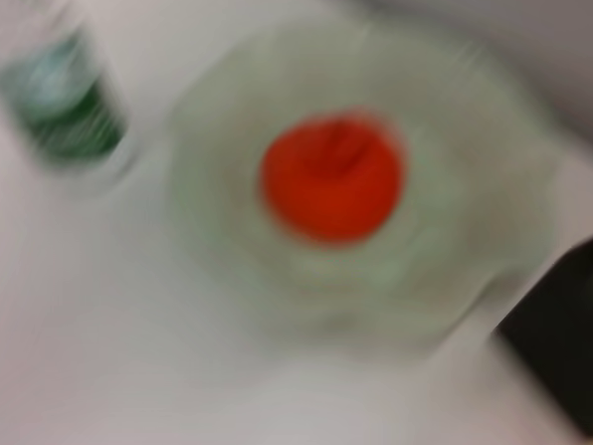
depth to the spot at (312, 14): 47.2 centimeters
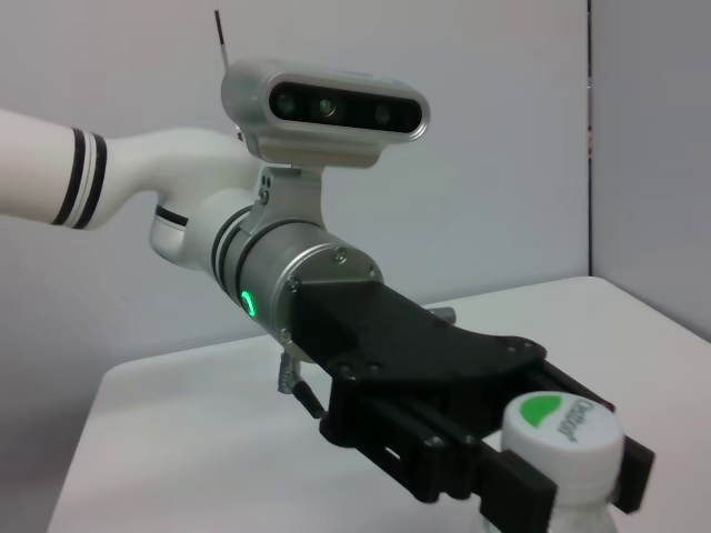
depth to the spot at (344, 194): 76.5 centimeters
